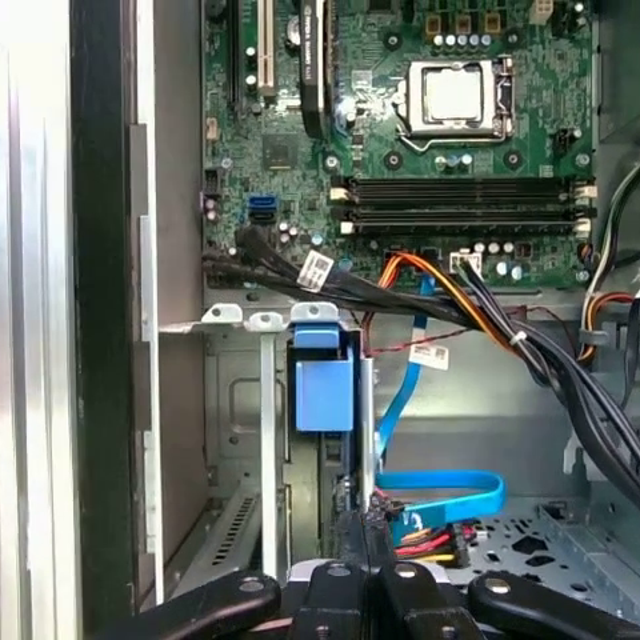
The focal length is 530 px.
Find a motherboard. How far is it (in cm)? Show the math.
Location: (378, 127)
Edge pixels: (206, 144), (592, 144)
Span in pixels = 592 - 206 = 386 px
True span ~ 24.2 cm
Depth = focal length * true span / span in pixels = 530 * 24.2 / 386 = 33.2 cm
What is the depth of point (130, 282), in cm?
18.0
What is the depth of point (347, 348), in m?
0.20
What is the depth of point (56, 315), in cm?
35.7
